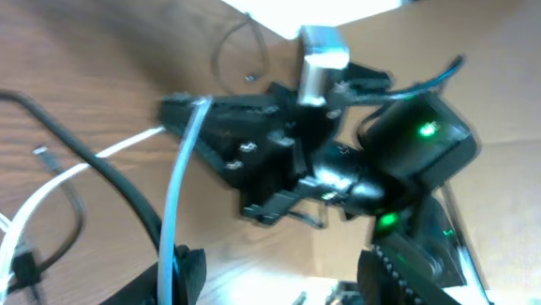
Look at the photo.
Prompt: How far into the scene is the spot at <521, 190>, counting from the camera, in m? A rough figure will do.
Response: roughly 0.73m

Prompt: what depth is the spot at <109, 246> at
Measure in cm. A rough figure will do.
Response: roughly 41cm

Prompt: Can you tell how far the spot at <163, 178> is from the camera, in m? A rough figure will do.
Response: roughly 0.50m

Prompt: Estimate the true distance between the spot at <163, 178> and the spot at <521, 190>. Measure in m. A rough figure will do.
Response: roughly 0.84m

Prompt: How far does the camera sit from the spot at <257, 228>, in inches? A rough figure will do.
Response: roughly 29in

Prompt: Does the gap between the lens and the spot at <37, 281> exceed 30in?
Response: no

